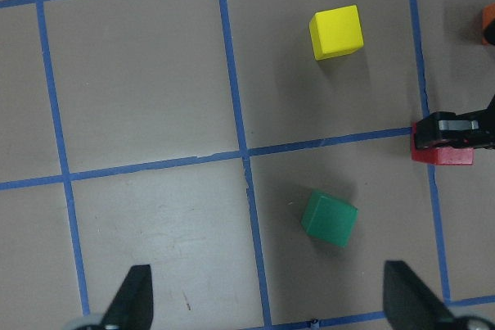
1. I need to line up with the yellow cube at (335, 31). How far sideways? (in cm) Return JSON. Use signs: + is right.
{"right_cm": 10.2}
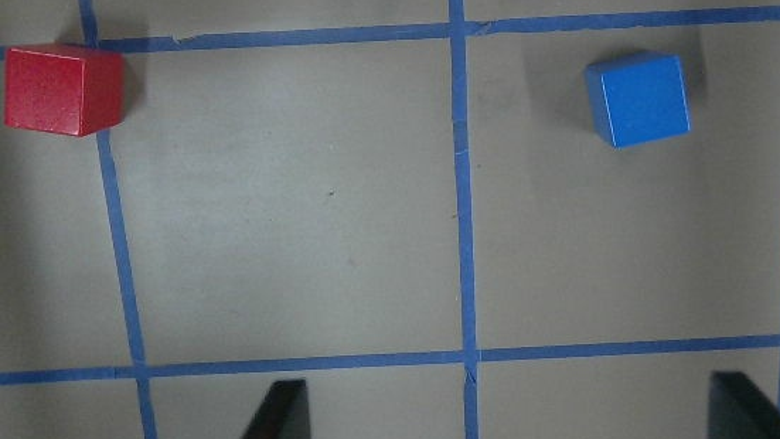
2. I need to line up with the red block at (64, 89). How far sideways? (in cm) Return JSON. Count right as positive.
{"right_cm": -25.1}
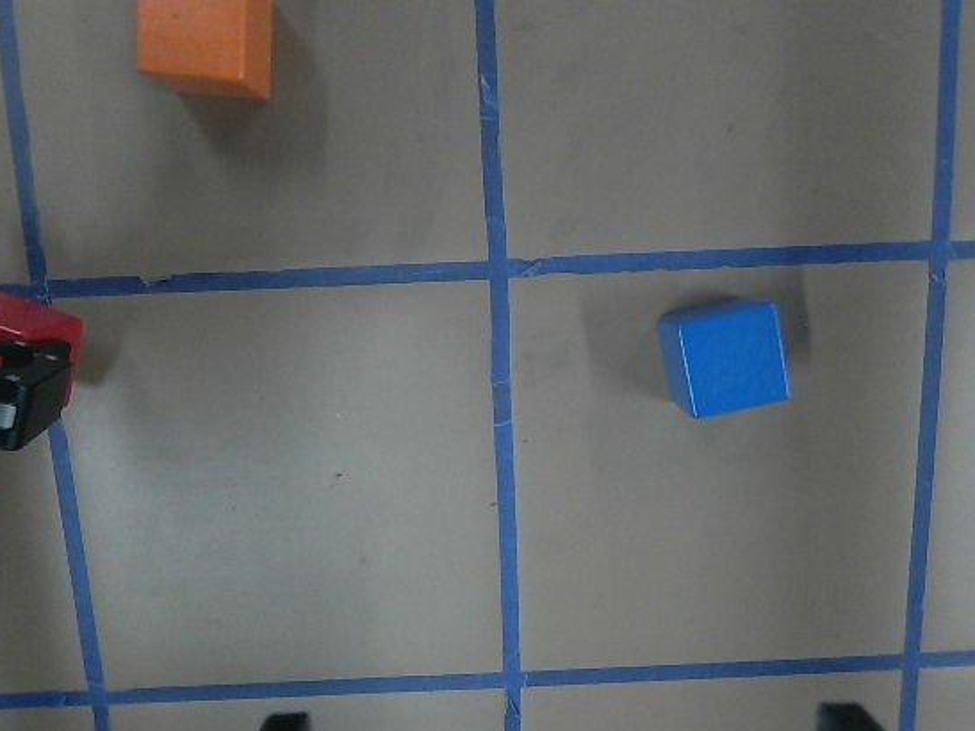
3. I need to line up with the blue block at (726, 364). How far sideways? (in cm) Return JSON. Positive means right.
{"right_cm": 10.0}
